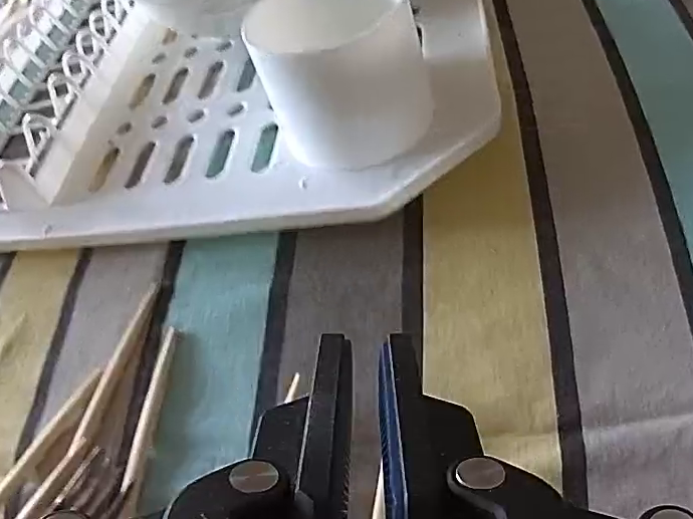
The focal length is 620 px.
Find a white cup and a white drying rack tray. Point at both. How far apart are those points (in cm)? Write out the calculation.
White cup: pixel (350, 66), depth ≈ 21.9 cm
White drying rack tray: pixel (109, 125), depth ≈ 32.6 cm
Offset across the image ≈ 13.6 cm
Depth offset = 32.6 − 21.9 = 10.7 cm
Total distance = √(offset across the image² + depth offset²) = √(13.6² + 10.7²) = 17.3 cm
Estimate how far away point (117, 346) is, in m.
0.235
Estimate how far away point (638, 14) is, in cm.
30.7
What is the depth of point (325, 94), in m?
0.227
